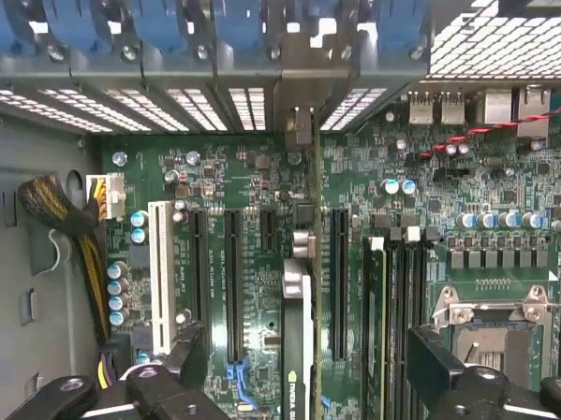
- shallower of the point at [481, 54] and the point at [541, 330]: the point at [481, 54]
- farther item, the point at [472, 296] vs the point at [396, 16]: the point at [472, 296]
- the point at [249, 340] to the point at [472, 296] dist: 14cm
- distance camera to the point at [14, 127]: 15cm
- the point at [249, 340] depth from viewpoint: 22cm
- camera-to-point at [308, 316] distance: 14cm
